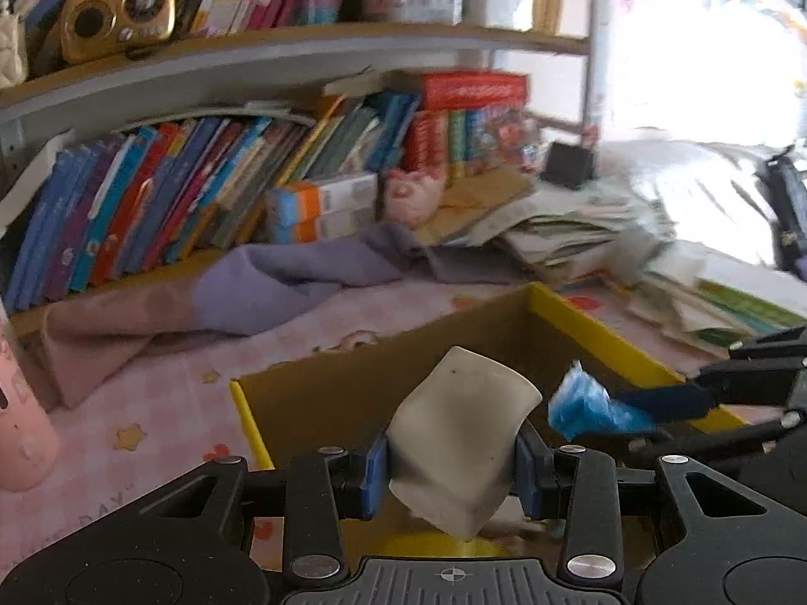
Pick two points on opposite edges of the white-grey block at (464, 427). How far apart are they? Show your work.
Real size: about 5.3 cm
Edges: (418, 516), (499, 363)
Apparent size = sqrt((499 - 418)^2 + (516 - 363)^2) = 173 px
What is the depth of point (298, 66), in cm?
68.0
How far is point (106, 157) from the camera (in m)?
0.443
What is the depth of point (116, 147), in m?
0.446
